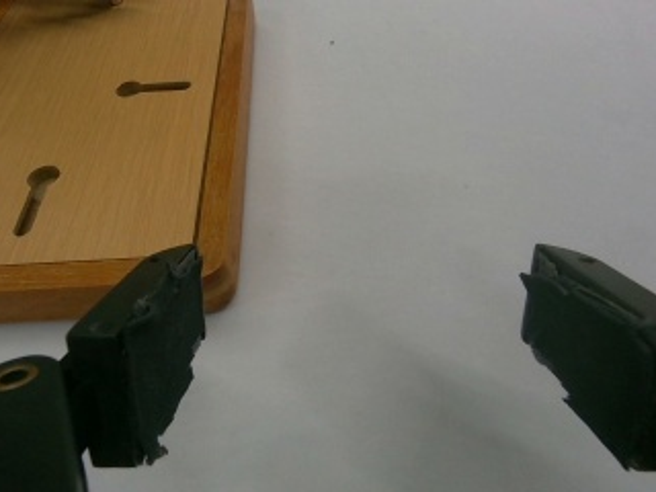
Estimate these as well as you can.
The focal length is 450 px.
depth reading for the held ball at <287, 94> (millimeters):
Can't see any held ball
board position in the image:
<85, 154>
